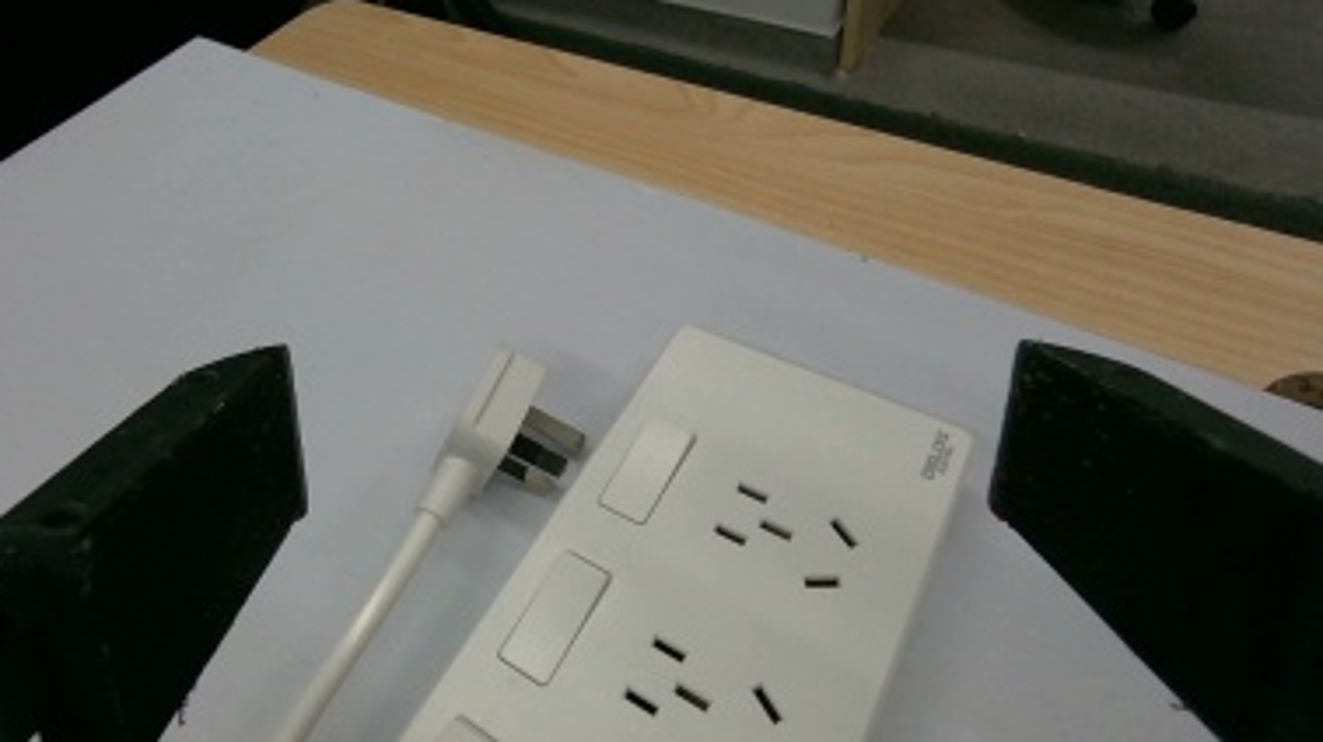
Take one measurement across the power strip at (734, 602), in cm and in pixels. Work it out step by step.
Real size ≈ 8.5 cm
Edges: (544, 531), (895, 663)
Size in pixels = sqrt((895 - 544)^2 + (663 - 531)^2) = 375 px
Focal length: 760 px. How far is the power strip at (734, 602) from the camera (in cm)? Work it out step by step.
Depth = focal length * real size / size in pixels = 760 * 8.5 / 375 = 17.2 cm
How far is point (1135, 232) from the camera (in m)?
0.290
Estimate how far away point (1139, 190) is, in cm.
111.5
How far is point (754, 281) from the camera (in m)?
0.271
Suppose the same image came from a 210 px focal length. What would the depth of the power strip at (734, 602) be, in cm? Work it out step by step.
Depth = focal length * real size / size in pixels = 210 * 8.5 / 375 = 4.8 cm
